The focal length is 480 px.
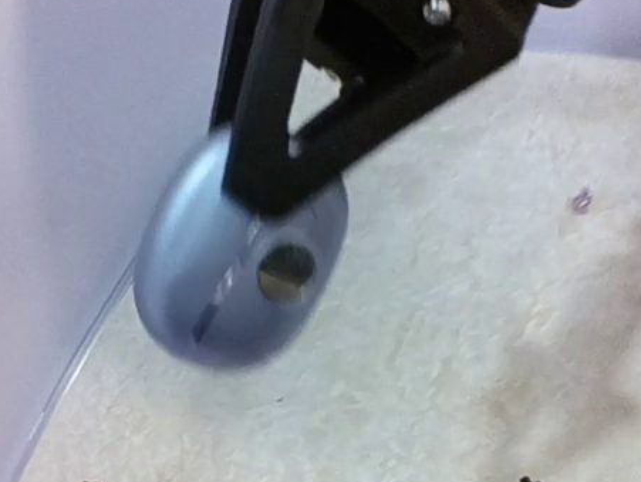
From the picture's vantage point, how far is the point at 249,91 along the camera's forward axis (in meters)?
0.10

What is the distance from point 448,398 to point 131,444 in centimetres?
33.5

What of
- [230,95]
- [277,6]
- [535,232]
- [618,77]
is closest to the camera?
[277,6]

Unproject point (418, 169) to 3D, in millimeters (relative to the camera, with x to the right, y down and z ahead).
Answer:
(118, -86, 573)

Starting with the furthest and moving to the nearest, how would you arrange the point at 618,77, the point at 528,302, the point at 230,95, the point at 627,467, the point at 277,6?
the point at 618,77 → the point at 528,302 → the point at 627,467 → the point at 230,95 → the point at 277,6

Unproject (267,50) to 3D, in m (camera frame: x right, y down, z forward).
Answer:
(-0.011, -0.039, 0.095)

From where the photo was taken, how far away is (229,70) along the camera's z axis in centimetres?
13.1

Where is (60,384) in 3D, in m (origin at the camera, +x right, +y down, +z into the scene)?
(-0.347, 0.188, 0.560)

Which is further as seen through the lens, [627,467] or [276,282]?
[627,467]

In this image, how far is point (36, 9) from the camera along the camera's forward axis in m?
0.47

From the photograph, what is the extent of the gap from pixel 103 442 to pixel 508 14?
1.808 feet

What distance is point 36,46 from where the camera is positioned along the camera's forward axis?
484 millimetres

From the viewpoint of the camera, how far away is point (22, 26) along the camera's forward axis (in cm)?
46.1

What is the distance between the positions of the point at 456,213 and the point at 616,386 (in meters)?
0.25

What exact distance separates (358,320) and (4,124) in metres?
0.46

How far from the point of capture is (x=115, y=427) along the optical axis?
0.48 meters

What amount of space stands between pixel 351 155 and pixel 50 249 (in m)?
0.56

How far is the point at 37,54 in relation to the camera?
1.600 feet

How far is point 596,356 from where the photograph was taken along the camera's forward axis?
1.205 ft

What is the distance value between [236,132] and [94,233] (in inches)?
22.85

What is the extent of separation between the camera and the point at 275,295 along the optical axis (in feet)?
0.37

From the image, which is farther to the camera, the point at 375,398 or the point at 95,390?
the point at 95,390

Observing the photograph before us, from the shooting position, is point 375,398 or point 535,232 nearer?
point 375,398
